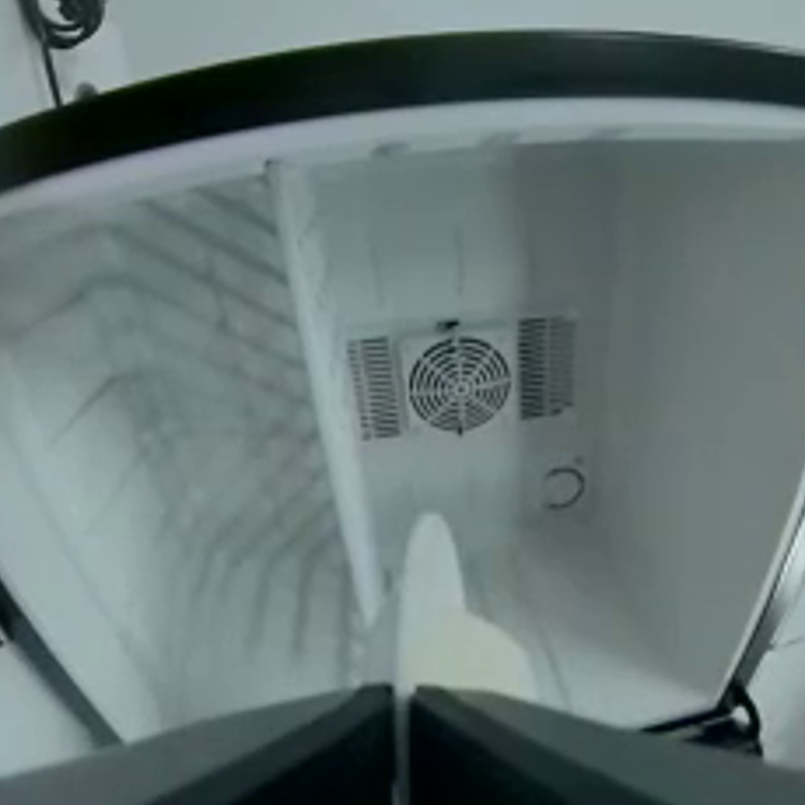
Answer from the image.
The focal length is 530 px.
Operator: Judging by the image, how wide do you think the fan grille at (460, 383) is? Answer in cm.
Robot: 7.7
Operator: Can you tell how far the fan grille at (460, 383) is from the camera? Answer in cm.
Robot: 40.5
